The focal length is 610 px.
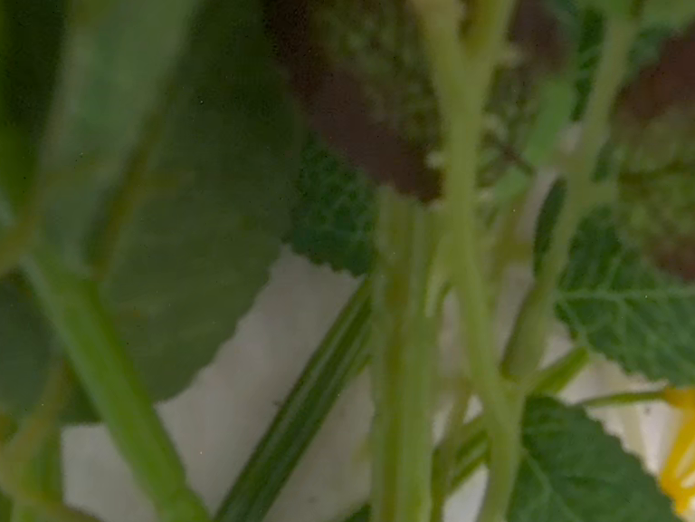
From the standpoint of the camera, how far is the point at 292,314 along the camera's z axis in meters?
0.077

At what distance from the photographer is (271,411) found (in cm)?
8.0

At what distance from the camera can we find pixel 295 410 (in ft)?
0.260

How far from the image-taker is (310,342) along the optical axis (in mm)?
78

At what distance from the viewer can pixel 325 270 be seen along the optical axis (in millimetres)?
77

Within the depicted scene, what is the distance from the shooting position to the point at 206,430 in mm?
80

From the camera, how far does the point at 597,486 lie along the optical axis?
6.5 cm

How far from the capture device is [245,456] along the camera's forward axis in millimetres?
81
